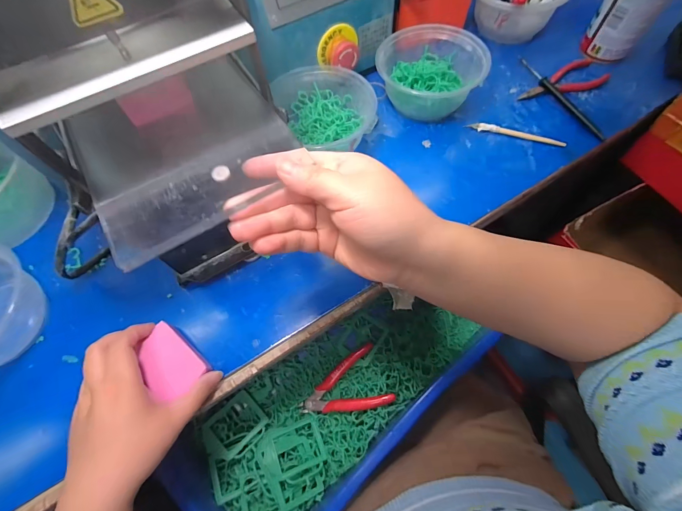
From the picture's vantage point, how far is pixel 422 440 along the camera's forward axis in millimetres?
412

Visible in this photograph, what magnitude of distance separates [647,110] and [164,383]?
644 mm

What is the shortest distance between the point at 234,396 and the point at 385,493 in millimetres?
213

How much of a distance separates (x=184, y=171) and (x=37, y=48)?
0.285ft

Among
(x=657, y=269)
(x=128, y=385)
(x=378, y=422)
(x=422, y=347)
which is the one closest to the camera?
(x=128, y=385)

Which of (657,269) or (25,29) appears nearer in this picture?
(25,29)

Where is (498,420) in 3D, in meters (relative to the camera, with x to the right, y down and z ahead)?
(0.212, 0.223, 0.438)

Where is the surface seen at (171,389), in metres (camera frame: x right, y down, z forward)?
(-0.153, 0.121, 0.292)

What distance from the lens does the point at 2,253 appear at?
1.124ft

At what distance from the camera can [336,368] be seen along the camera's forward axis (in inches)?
16.97

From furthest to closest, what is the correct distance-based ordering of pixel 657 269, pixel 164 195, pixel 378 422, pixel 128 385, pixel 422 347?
pixel 657 269
pixel 422 347
pixel 378 422
pixel 128 385
pixel 164 195

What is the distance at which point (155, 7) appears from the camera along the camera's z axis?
0.516 ft

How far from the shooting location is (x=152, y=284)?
0.355m

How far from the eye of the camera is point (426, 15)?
0.466 metres

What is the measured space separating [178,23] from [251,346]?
0.262m

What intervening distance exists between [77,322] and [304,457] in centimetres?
29.2

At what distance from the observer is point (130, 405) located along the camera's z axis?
25.5 centimetres

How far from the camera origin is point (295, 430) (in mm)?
401

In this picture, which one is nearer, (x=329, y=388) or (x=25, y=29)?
(x=25, y=29)

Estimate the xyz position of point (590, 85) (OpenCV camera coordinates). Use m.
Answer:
(0.338, -0.231, 0.440)

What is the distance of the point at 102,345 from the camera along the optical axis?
27.9 cm

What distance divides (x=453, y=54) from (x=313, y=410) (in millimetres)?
503
